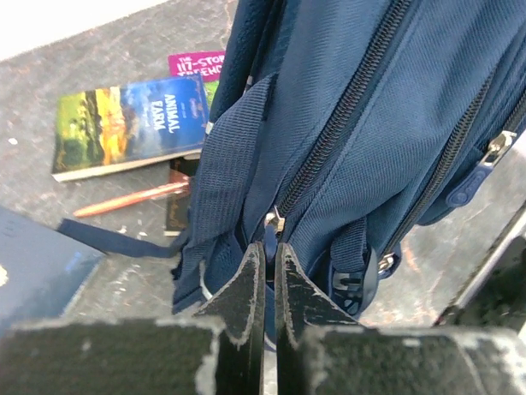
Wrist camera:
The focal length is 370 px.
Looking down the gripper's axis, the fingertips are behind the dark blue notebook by 11.7 cm.
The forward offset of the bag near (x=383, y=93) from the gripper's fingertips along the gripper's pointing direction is 5.1 cm.
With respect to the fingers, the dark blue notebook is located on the left.
